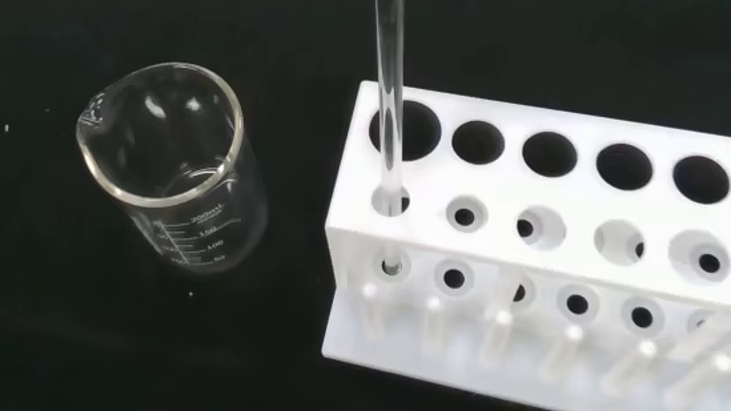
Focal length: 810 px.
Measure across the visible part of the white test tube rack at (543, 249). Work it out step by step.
Physical span ≈ 13.1 cm
Edge pixels: (516, 401), (561, 112)
Span in pixels = √((561 − 516)² + (401 − 112)²) = 292 px
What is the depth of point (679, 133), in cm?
32.6
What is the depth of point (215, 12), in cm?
49.1
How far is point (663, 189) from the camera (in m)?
0.316
